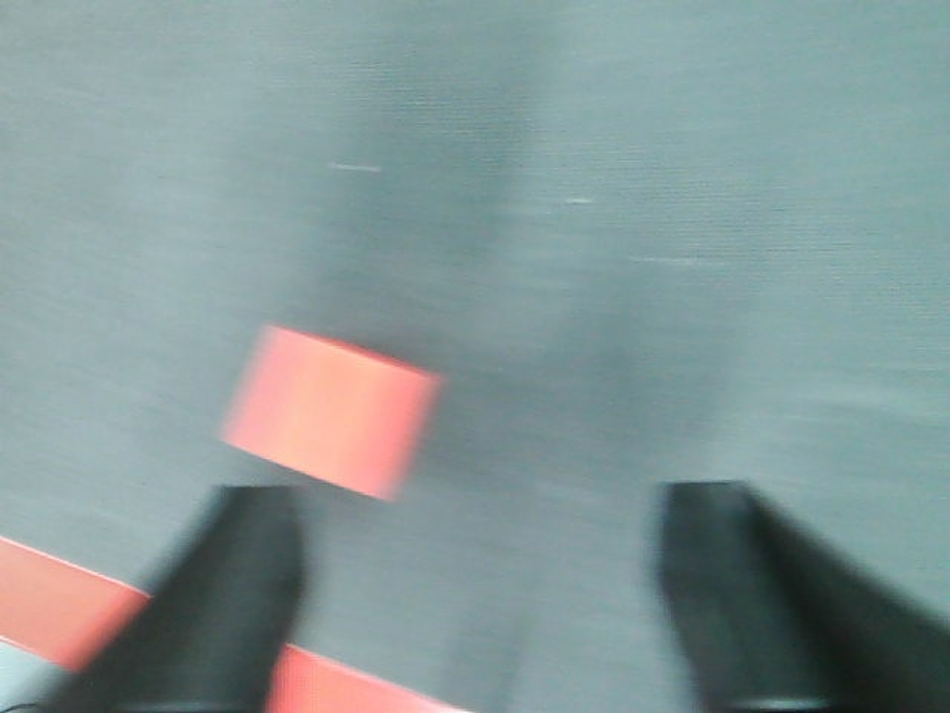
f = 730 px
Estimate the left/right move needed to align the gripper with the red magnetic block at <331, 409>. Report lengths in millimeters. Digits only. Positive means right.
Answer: -37
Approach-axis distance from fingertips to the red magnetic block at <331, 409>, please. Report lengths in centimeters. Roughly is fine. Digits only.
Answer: 7
